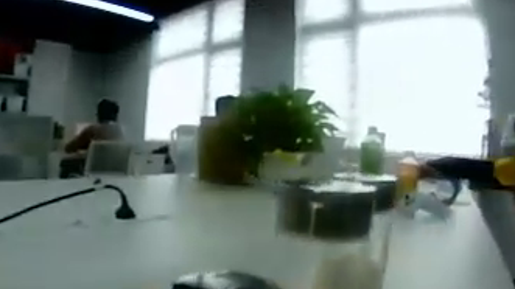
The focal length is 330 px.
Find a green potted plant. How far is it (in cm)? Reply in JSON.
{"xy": [283, 118], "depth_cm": 106.6}
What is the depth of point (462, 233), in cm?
49.1
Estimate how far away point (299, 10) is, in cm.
291.3
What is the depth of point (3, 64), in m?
3.983
